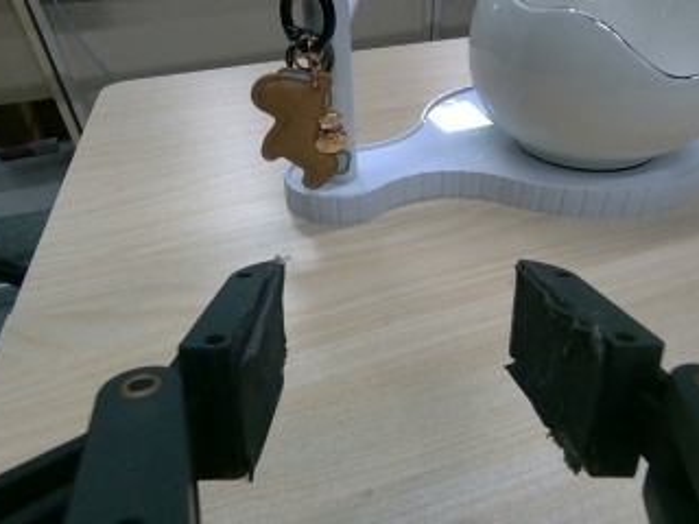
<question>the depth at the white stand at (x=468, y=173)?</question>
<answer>Looks like 9.7 in.</answer>
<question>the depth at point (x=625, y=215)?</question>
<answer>Looks like 9.2 in.</answer>
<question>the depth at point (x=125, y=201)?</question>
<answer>Looks like 10.4 in.</answer>
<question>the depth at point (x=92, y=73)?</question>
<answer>Looks like 55.0 in.</answer>
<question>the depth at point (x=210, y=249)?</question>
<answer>Looks like 8.8 in.</answer>
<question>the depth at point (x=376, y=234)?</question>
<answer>Looks like 9.0 in.</answer>
